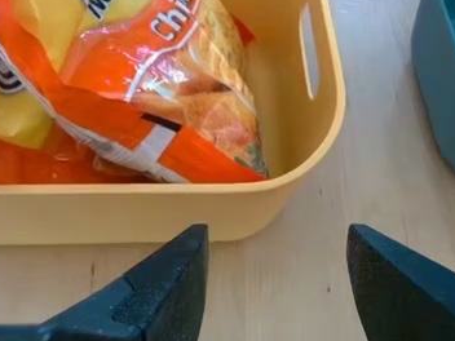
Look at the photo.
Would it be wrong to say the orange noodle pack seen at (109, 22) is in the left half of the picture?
no
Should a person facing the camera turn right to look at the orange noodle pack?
yes
